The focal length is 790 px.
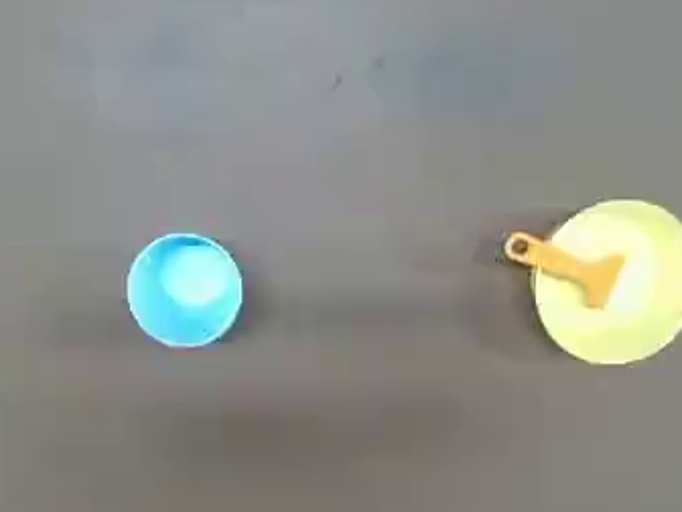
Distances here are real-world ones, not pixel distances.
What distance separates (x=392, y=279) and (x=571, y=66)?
201mm

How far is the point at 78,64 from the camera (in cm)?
56.5

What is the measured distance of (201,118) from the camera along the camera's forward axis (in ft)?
1.90

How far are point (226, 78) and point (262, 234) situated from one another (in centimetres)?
11.7

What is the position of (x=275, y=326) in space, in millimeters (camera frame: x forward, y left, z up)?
(603, 52, -54)

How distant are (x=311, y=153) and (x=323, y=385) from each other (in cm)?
17.8

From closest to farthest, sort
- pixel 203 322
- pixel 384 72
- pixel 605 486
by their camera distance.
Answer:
pixel 203 322 < pixel 384 72 < pixel 605 486

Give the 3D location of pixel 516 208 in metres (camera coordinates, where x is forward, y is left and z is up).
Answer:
(0.611, -0.130, 0.035)

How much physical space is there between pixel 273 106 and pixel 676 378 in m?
0.38

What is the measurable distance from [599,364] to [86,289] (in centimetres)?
40.4

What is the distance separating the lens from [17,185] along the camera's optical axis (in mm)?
570

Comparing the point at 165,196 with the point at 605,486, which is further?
the point at 605,486

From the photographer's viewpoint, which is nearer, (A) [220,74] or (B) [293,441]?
(A) [220,74]

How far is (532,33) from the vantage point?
59.8cm

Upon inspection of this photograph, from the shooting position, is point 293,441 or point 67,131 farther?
point 293,441

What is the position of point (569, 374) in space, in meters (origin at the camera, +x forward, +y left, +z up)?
(0.632, -0.178, -0.094)

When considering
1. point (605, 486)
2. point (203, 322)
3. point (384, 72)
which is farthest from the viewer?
point (605, 486)

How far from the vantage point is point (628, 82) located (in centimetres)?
60.9

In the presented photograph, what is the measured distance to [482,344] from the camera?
621 mm

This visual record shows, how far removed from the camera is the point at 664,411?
2.113 feet

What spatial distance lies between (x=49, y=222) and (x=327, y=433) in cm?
27.0

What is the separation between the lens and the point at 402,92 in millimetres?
592

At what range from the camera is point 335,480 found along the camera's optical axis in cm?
62.3
